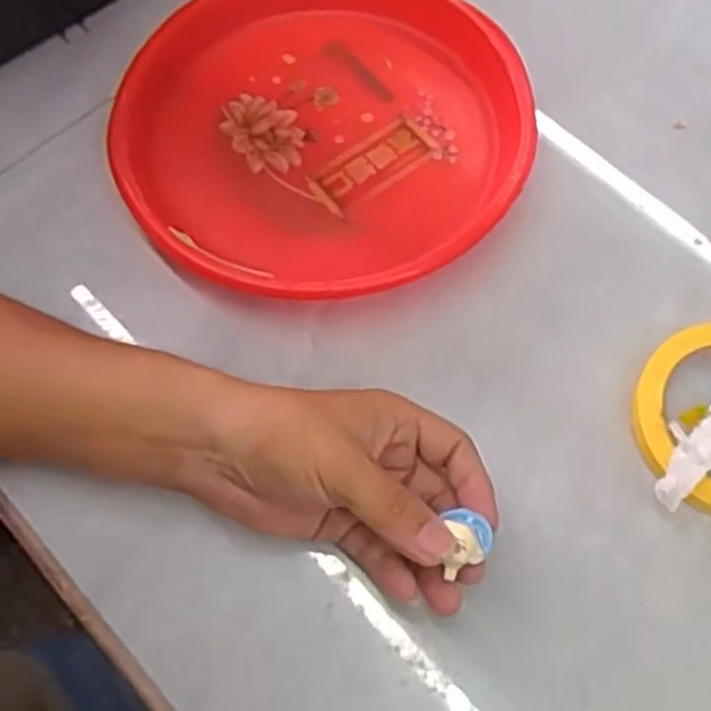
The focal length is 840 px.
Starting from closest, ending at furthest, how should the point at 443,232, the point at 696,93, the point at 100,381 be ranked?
the point at 100,381 → the point at 443,232 → the point at 696,93

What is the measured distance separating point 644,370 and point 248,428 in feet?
0.720

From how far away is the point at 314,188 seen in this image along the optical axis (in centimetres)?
52.5

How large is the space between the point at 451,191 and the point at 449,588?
0.236 metres

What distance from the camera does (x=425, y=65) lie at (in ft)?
1.807

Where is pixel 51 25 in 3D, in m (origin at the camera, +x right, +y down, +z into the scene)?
(-0.205, -0.224, 0.567)

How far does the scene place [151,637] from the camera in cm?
44.0

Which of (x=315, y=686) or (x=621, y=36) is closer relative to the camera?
(x=315, y=686)

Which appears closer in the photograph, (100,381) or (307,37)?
(100,381)

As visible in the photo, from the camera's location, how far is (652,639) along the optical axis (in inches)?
16.66

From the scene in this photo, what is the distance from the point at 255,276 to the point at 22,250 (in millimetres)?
168

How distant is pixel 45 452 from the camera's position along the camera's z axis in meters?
0.435

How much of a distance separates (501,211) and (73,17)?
330 millimetres

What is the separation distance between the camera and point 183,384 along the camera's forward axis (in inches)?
16.03

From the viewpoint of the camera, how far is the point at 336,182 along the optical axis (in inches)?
20.68

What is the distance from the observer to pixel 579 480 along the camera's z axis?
0.451 metres

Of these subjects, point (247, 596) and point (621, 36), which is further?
point (621, 36)

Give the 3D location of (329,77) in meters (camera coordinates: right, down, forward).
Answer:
(-0.018, -0.189, 0.559)

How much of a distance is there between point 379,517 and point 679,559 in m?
0.168

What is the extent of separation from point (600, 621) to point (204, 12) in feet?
1.447

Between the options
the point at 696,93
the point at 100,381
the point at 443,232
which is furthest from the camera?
the point at 696,93

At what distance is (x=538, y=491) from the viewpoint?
451 mm

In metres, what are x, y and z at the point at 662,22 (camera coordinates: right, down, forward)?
(0.215, -0.233, 0.557)
